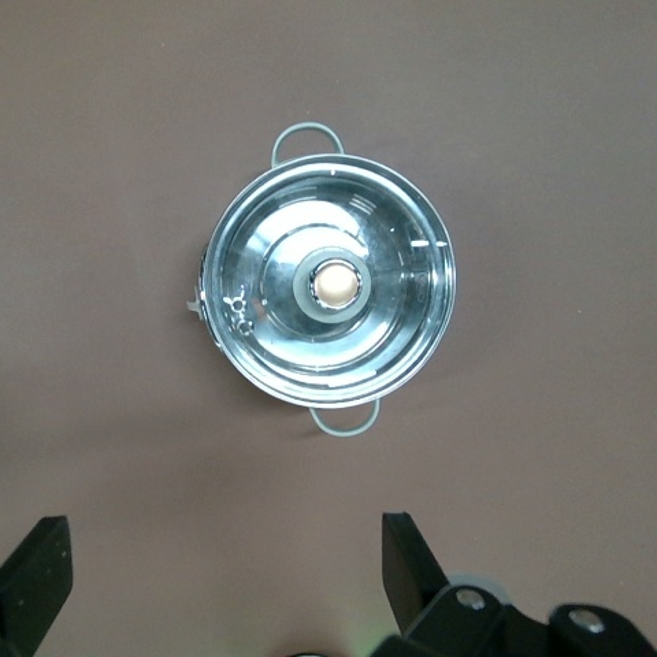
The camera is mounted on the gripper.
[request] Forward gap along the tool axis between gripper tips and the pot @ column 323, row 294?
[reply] The pot @ column 323, row 294 is 12.0 in ahead.
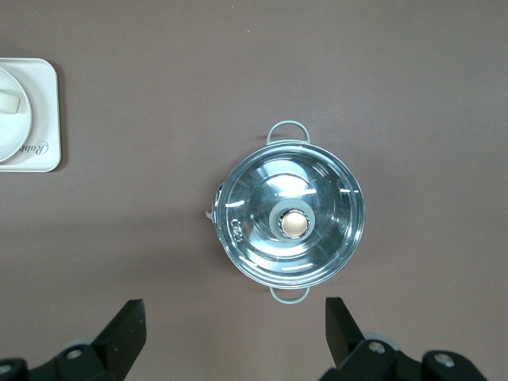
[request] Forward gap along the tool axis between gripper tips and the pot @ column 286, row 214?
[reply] The pot @ column 286, row 214 is 11.5 in ahead.
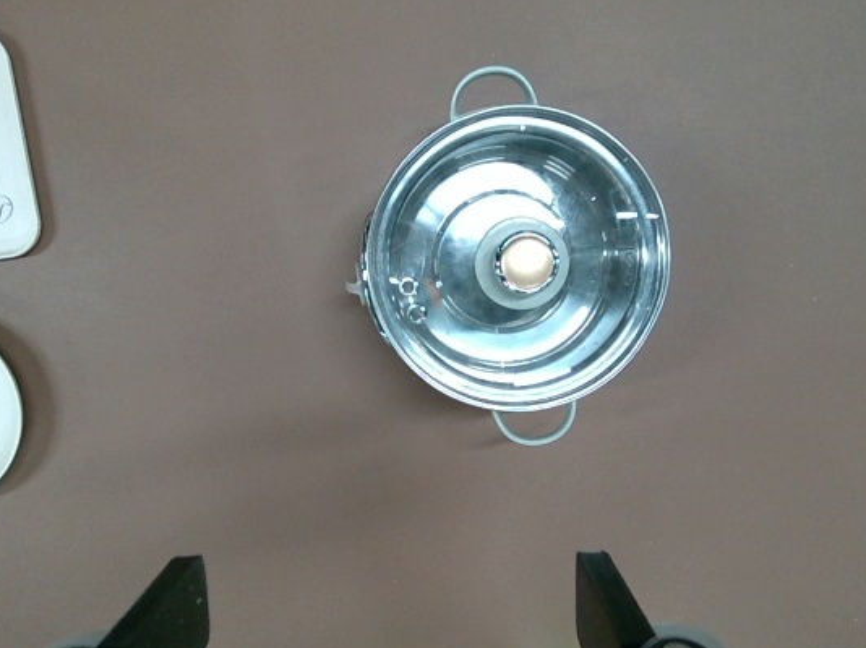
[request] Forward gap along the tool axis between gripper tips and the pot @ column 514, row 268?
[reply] The pot @ column 514, row 268 is 11.7 in ahead.
